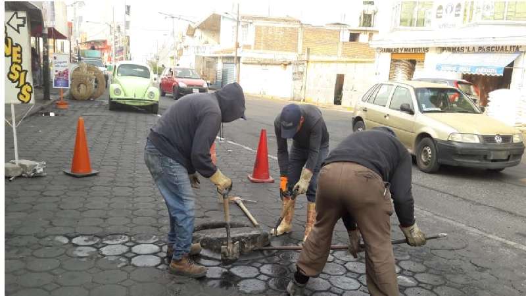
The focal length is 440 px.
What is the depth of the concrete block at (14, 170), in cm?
587.9
